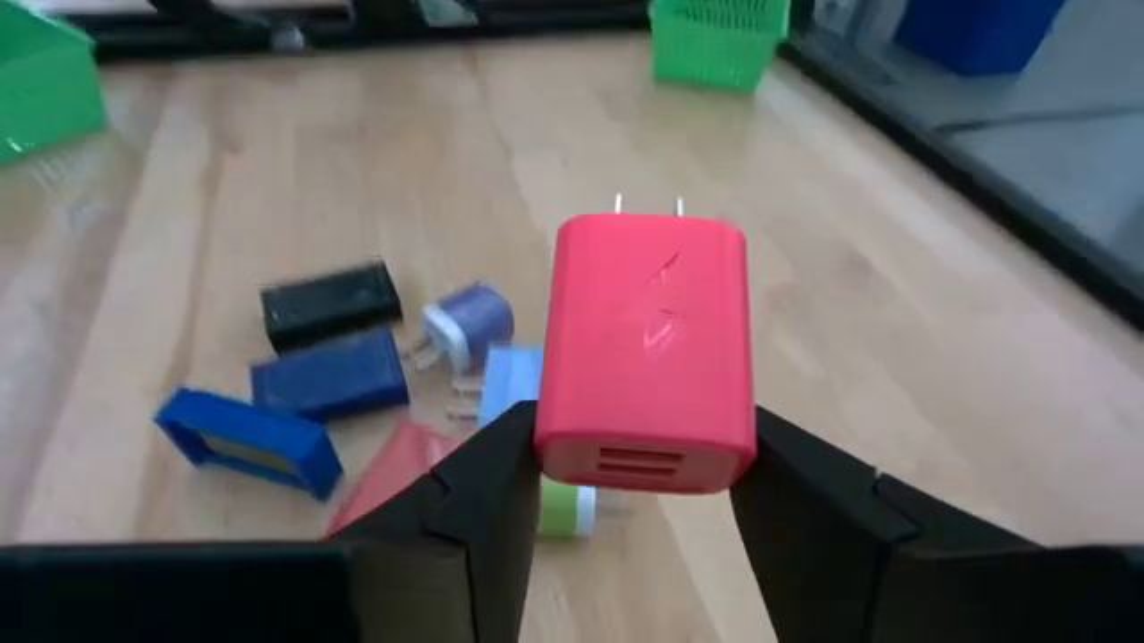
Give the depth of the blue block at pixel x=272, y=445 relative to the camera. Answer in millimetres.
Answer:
Approximately 207 mm.
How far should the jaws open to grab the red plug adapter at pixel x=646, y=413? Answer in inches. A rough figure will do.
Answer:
Approximately 1 in.
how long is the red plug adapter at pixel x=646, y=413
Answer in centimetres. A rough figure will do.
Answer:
Approximately 4 cm.
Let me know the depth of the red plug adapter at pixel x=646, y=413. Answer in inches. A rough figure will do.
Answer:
Approximately 3 in.
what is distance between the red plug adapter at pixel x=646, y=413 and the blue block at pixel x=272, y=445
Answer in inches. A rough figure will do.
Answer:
Approximately 7 in.
